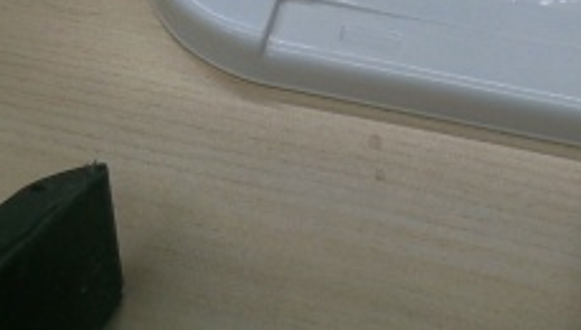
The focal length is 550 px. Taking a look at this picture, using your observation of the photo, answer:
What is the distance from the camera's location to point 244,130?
110 millimetres

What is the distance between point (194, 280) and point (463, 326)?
4.6cm

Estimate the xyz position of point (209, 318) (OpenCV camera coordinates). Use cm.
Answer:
(-1.3, 2.6, 9.5)

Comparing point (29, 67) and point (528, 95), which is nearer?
point (528, 95)

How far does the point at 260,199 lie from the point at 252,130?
0.01 meters

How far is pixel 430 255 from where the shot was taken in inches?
3.78

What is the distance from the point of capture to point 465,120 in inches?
4.11

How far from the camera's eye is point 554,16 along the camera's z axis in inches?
4.20

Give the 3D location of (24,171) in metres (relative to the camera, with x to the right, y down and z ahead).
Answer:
(-0.051, 0.001, 0.110)

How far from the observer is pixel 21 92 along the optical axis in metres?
0.12

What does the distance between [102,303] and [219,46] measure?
54 mm

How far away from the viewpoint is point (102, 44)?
0.12 metres

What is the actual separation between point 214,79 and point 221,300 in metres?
0.05

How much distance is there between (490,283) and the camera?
93 millimetres

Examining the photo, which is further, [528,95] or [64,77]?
[64,77]

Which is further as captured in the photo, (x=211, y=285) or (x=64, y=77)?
(x=64, y=77)

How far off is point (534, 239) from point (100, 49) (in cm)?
9.6

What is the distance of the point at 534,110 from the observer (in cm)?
9.8

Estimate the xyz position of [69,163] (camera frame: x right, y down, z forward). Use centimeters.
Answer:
(-4.2, 0.0, 11.0)

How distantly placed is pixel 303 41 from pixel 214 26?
0.02 meters

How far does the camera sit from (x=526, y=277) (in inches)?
3.66
